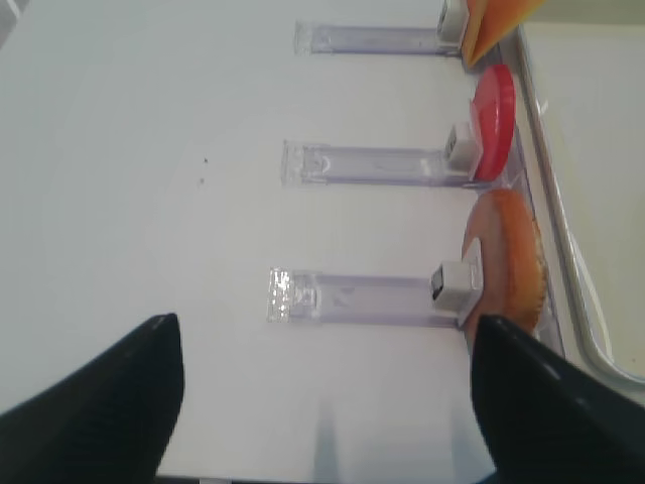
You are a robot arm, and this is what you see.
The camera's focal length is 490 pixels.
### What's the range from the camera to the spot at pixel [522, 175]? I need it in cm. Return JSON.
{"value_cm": 38.2}

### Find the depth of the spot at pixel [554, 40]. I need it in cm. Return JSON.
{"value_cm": 46.7}

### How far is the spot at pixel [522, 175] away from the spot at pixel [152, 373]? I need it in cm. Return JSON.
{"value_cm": 34.5}

